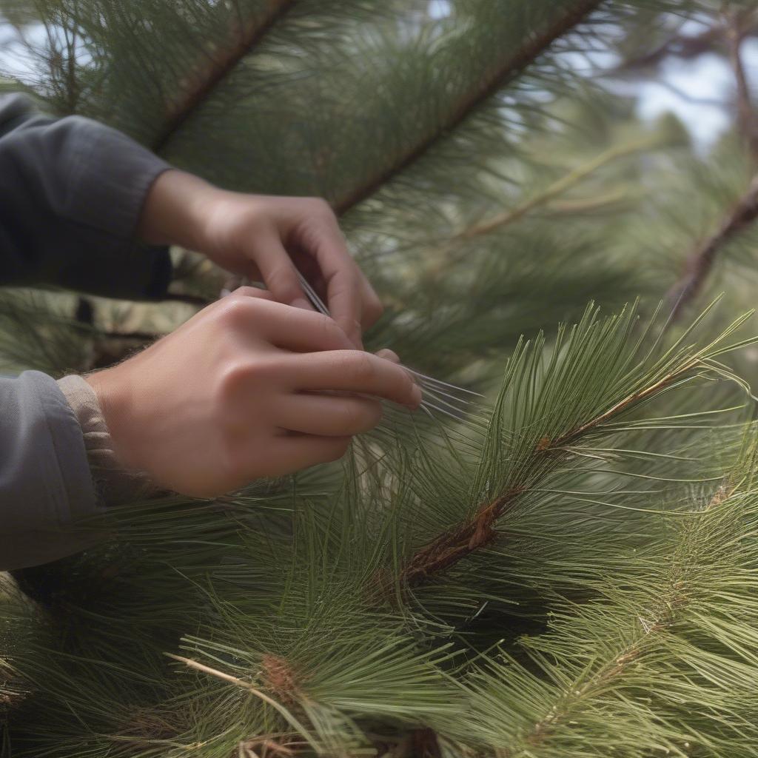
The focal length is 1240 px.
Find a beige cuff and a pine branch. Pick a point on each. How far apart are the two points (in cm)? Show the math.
Beige cuff: at (103, 448), depth ≈ 58.9 cm
Pine branch: at (540, 465), depth ≈ 56.0 cm
Offset in the image plane ≈ 20.5 cm
Depth offset = 58.9 − 56.0 = 2.9 cm
Total distance = √(offset in the image plane² + depth offset²) = √(20.5² + 2.9²) = 20.7 cm
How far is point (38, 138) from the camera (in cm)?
81.3
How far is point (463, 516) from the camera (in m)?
0.59
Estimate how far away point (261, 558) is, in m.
0.62
